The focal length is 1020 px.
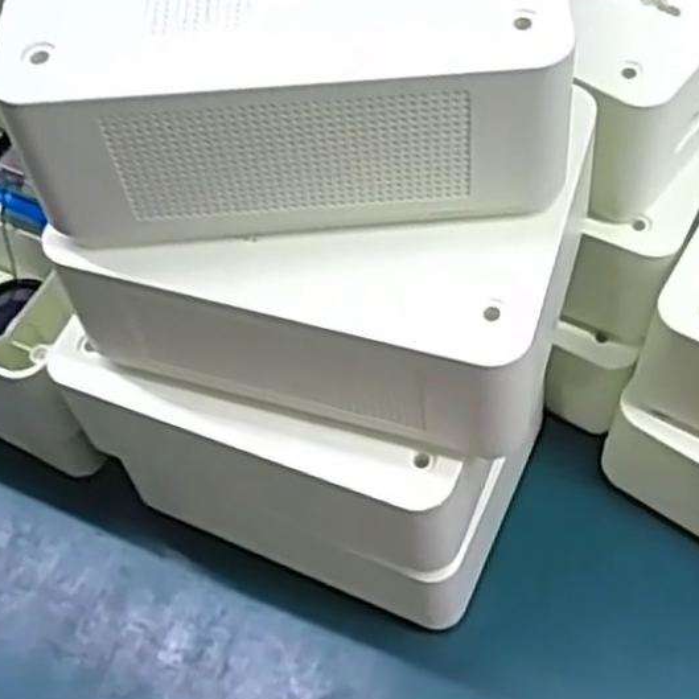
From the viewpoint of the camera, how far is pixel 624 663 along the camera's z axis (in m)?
0.381

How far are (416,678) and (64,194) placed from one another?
0.219m

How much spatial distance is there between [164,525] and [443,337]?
0.201m

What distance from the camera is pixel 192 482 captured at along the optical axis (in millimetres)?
387

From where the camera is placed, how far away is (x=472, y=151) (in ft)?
0.820

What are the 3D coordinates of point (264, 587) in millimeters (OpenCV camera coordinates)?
(-32, 91, 400)

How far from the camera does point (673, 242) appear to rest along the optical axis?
33.7cm

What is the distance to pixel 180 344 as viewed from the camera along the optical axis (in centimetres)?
30.1

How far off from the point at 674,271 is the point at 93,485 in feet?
0.823

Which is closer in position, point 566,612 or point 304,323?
point 304,323

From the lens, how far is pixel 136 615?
401mm

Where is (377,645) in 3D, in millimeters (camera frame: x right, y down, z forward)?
(11, 110, 386)

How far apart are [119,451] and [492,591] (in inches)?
5.90

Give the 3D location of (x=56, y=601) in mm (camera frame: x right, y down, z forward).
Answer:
(-113, 97, 408)

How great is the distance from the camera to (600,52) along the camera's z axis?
303mm

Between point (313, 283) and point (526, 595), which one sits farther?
point (526, 595)

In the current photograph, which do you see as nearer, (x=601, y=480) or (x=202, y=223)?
(x=202, y=223)

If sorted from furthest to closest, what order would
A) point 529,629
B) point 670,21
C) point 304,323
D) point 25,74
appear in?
point 529,629
point 670,21
point 304,323
point 25,74

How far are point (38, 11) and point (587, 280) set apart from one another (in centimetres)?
21.5

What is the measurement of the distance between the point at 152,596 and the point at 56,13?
23.5 cm

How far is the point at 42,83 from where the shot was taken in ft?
0.781

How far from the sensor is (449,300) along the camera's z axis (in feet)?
0.880

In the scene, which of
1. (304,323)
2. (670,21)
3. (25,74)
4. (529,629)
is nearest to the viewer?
(25,74)
